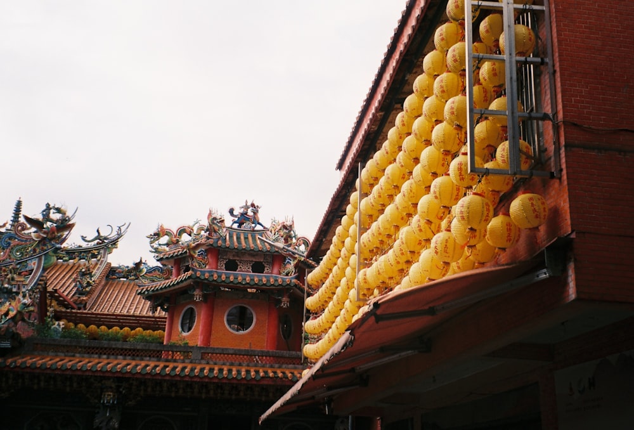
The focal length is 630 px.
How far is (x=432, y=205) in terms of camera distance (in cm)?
728

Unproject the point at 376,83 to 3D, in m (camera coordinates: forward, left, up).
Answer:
(11.52, -1.09, 2.42)

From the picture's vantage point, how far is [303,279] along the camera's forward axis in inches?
811

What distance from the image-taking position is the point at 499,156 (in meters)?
6.21

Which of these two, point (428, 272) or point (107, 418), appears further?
point (107, 418)

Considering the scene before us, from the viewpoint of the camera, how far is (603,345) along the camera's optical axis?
657cm

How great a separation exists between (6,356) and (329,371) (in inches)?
360

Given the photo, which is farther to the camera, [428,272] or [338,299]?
[338,299]

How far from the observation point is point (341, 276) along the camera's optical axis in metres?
13.1

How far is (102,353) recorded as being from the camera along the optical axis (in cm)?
1586

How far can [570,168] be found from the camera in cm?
581

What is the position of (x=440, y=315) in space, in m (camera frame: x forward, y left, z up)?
(7.18, -1.42, -1.15)

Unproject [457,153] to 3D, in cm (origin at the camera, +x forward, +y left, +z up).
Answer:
(779, -175, 77)

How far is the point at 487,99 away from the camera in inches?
272

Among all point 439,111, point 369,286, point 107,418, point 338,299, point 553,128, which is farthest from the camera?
point 107,418

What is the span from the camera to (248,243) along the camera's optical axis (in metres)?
20.5

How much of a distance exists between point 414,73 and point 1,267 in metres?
17.1

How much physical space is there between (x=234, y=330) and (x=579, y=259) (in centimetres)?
1504

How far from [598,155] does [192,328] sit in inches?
612

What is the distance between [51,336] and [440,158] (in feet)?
42.9

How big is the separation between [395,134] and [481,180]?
3.28 meters

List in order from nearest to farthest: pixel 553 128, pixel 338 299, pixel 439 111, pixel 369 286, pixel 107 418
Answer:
pixel 553 128 → pixel 439 111 → pixel 369 286 → pixel 338 299 → pixel 107 418

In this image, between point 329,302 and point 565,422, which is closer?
point 565,422
